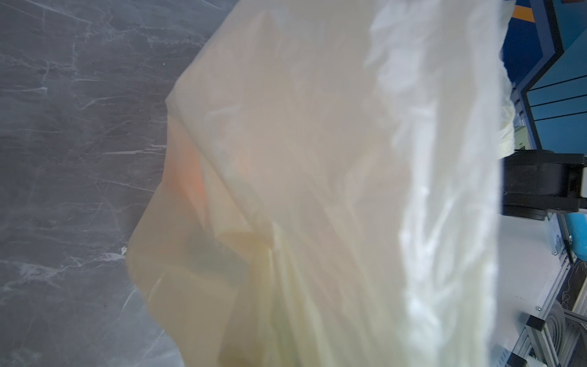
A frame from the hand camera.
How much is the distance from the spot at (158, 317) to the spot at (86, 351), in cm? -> That's roughly 7.0 cm.
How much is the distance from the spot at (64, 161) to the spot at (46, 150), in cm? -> That's roughly 1.5 cm.
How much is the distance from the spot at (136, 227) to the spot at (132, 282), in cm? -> That's roughly 5.3 cm.
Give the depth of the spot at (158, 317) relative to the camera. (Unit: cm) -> Around 20.8 cm.
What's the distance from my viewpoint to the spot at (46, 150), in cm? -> 18.5 cm or so.
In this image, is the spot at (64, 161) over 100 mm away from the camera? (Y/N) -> Y
